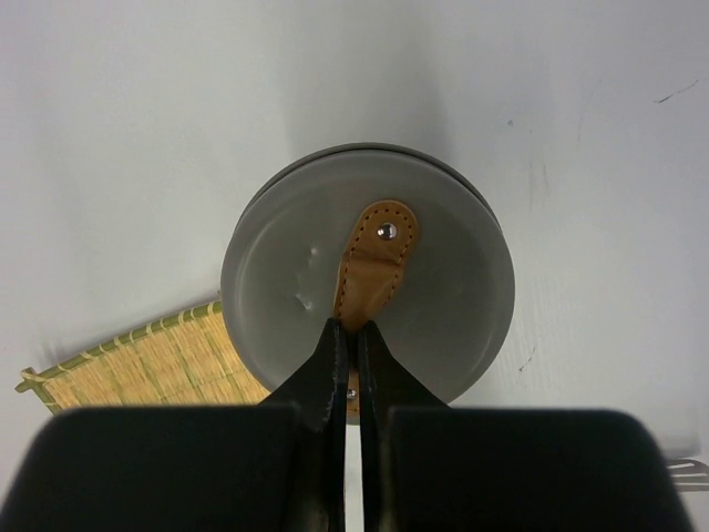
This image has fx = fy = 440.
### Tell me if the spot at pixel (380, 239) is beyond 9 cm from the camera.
Yes.

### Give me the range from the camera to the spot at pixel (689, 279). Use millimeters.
~333 mm.

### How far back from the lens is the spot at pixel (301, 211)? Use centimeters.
~13.8 cm.

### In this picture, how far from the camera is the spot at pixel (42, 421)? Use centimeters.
~40.6 cm.

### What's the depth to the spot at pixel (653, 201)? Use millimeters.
~326 mm.

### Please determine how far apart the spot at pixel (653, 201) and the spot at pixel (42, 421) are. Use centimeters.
~56.4 cm.

